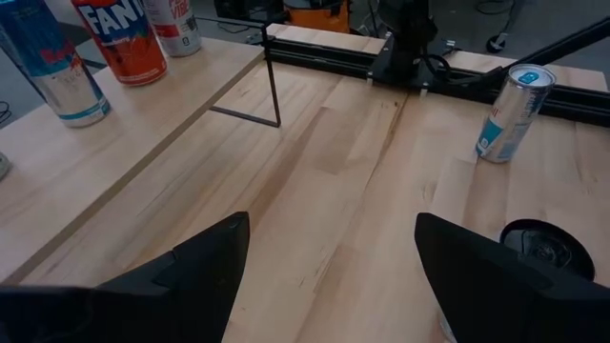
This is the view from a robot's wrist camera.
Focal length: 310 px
**Question:** tool tip to the blue-tabbed can at (34, 43), in tool frame
a. right: 0.259 m; down: 0.073 m; forward: 0.205 m
b. left: 0.259 m; down: 0.073 m; forward: 0.205 m
c. left: 0.259 m; up: 0.073 m; forward: 0.205 m
d. right: 0.259 m; up: 0.073 m; forward: 0.205 m
**Answer:** c

